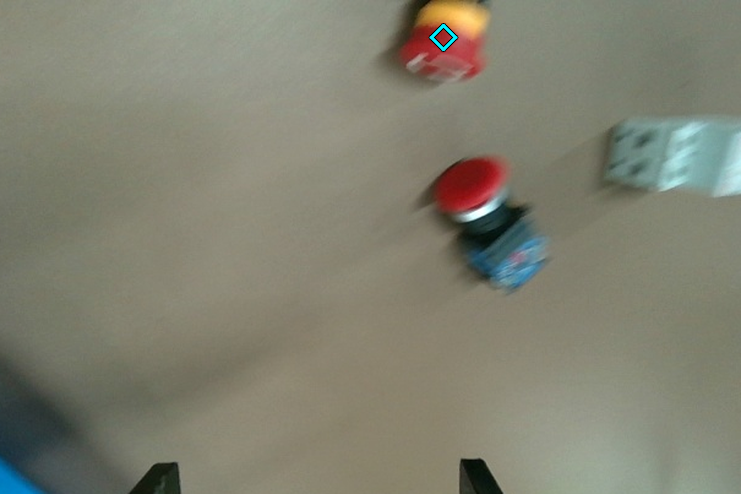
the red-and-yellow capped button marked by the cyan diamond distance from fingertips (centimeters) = 18.6
